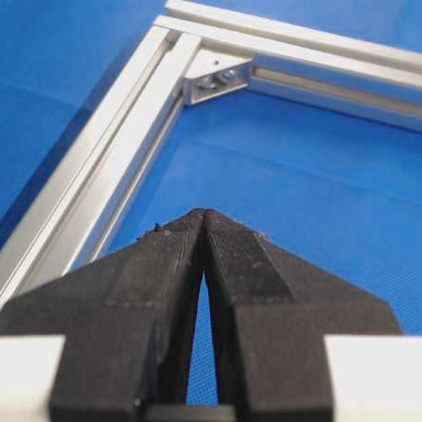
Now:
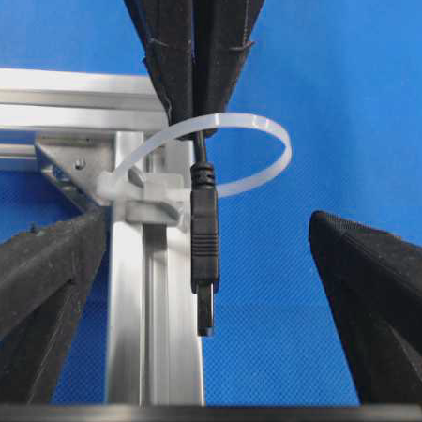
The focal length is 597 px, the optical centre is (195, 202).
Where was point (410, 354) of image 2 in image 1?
on the gripper
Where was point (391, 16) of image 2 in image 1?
out of view
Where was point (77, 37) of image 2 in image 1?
out of view
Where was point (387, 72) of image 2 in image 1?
out of view
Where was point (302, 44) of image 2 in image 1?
out of view
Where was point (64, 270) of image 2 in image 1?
on the gripper
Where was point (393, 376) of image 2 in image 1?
on the gripper
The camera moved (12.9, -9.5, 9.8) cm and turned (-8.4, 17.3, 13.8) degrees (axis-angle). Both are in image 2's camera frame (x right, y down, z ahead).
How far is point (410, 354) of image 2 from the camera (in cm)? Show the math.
In image 1: it moves with the camera, so can't triangulate
Estimated depth ≈ 11.7 cm
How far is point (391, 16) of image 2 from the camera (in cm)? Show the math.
In image 1: out of view, so can't triangulate
Estimated depth ≈ 31.3 cm
